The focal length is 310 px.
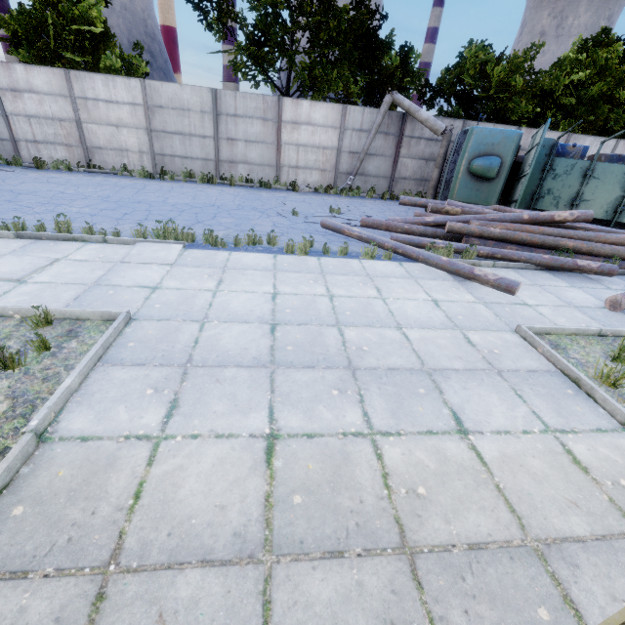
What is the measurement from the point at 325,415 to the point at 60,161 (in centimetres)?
1717

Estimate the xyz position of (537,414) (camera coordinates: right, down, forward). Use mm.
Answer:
(2580, 1170, 3582)

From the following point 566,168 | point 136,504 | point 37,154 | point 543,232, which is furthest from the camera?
point 37,154

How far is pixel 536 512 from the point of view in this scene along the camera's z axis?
2.60m

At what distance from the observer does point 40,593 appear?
1871mm

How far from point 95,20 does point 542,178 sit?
21025mm

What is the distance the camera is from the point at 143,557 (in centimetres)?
207

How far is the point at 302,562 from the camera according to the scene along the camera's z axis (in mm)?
2131

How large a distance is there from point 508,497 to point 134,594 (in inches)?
113

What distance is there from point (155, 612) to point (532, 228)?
1084 centimetres

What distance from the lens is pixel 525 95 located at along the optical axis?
15.8 metres

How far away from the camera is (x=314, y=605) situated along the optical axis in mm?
1944

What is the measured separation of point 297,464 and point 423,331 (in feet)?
10.0

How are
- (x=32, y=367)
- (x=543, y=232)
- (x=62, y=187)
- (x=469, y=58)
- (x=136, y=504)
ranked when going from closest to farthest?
(x=136, y=504), (x=32, y=367), (x=543, y=232), (x=62, y=187), (x=469, y=58)

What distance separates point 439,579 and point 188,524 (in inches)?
70.5

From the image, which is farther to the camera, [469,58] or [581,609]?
[469,58]

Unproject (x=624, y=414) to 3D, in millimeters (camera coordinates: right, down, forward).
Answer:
(3535, 1156, 3541)

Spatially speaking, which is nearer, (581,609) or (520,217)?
(581,609)

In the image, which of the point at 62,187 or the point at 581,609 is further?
the point at 62,187

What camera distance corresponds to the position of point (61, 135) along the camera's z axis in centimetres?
1383

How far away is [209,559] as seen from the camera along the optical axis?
2.10 metres

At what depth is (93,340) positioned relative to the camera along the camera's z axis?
3.95 m

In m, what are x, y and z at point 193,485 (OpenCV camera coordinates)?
(-0.95, 1.39, 2.51)
